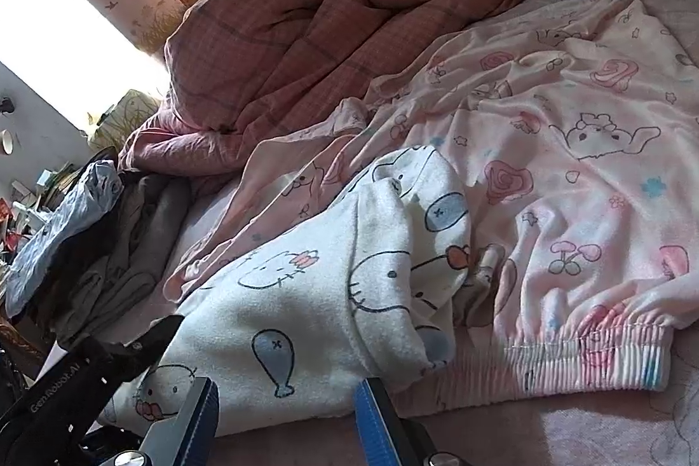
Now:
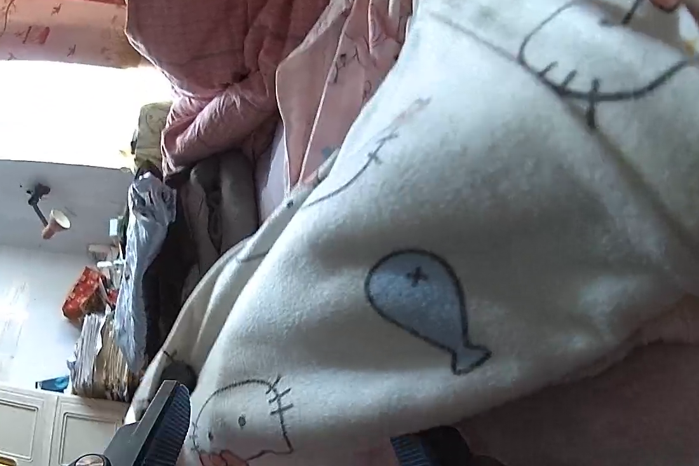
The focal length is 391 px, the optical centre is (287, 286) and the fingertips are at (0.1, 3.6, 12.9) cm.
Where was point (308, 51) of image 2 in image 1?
[288, 144]
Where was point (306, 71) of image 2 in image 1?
[277, 158]
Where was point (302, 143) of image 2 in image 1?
[239, 215]
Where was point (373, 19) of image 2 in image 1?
[336, 162]
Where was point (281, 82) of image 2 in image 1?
[255, 155]
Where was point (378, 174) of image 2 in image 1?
[278, 291]
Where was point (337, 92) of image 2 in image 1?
[283, 203]
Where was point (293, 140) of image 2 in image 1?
[235, 204]
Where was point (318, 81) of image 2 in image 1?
[280, 172]
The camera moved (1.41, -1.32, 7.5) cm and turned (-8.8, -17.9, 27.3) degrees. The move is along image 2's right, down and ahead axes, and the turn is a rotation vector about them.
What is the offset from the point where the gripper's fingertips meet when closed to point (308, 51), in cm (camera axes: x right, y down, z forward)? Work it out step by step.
In image 1: (288, 144)
Lens distortion: too large to triangulate
Estimated depth ≈ 26.6 cm
Right of the camera ≈ 1.6 cm
Down from the camera ≈ -18.4 cm
Offset = (right, down, depth) − fingertips = (1.6, -18.4, 26.6) − (0.1, 3.6, 12.9) = (1.5, -22.0, 13.7) cm
Would closing now pinch that exact spot? no
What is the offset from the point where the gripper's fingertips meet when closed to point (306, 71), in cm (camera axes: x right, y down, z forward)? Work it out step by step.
In image 1: (277, 158)
Lens distortion: too large to triangulate
Estimated depth ≈ 27.9 cm
Right of the camera ≈ 1.5 cm
Down from the camera ≈ -17.2 cm
Offset = (right, down, depth) − fingertips = (1.5, -17.2, 27.9) − (0.1, 3.6, 12.9) = (1.4, -20.8, 15.0) cm
Would closing now pinch that exact spot? no
